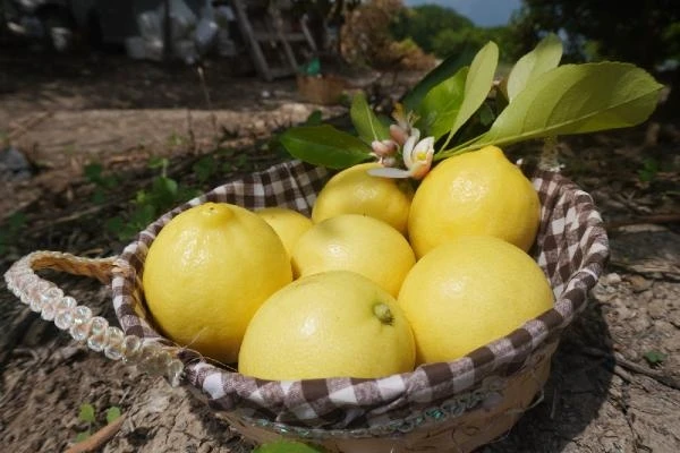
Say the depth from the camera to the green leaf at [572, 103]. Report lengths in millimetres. ~391 millimetres
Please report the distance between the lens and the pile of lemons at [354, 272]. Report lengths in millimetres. ~369 millimetres
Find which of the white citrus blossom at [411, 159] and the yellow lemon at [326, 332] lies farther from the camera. the white citrus blossom
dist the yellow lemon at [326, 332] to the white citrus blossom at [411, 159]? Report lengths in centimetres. ~14.9 centimetres
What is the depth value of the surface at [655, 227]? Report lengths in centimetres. ~57.4 centimetres
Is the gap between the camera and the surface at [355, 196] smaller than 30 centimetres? no
